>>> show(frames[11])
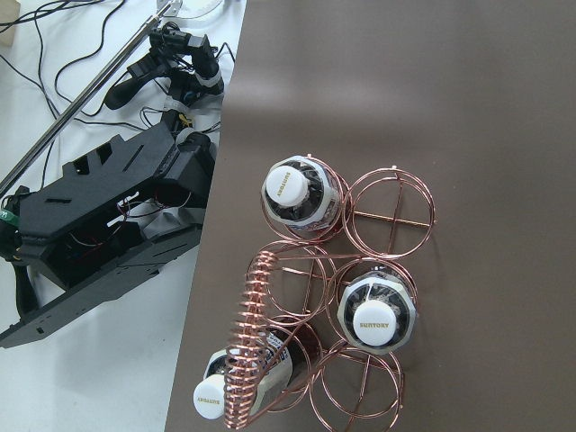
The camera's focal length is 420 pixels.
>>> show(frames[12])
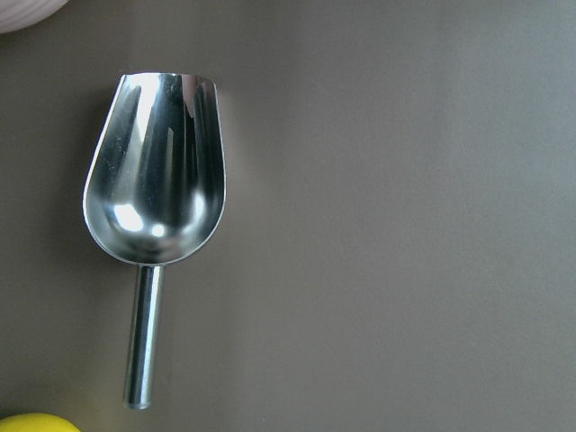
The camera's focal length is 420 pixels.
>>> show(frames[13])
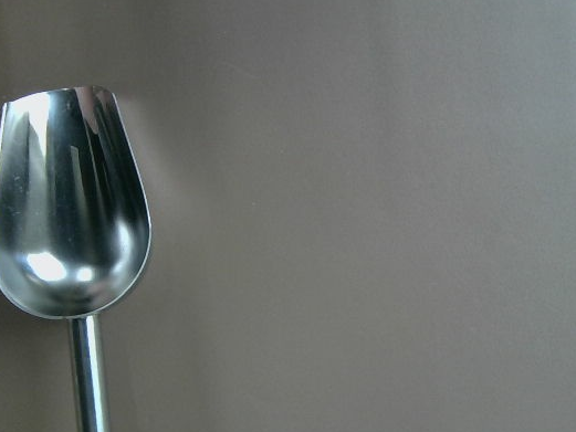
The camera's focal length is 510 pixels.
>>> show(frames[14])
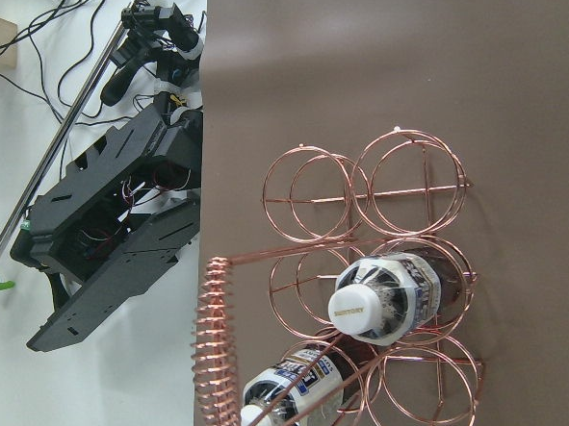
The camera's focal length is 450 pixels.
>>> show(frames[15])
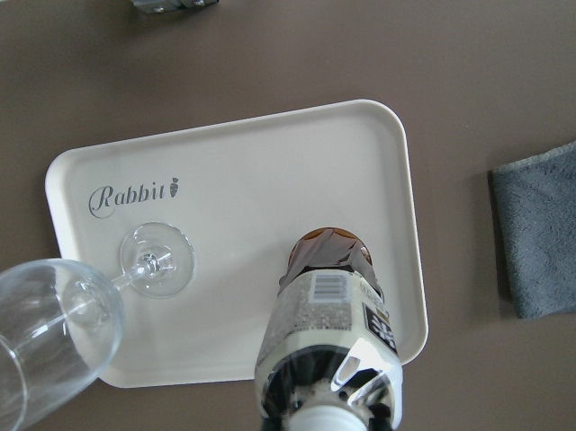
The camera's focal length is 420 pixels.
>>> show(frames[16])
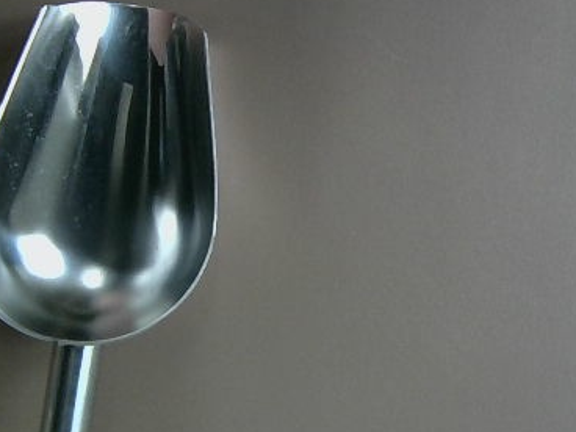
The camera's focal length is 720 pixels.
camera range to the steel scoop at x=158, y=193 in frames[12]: 30.6 cm
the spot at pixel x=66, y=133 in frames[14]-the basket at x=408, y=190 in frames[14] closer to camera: The basket at x=408, y=190 in frames[14]
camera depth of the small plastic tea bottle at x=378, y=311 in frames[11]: 30.5 cm
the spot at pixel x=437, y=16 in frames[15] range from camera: 31.0 cm
